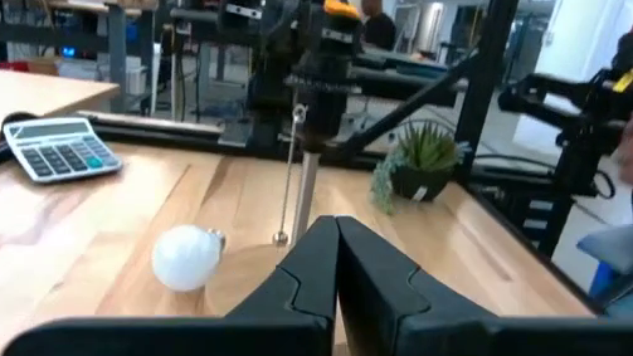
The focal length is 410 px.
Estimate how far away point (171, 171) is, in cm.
63.2
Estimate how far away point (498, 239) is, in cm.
55.9
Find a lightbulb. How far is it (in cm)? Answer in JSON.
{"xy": [188, 248], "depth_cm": 35.2}
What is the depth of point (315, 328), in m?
0.034
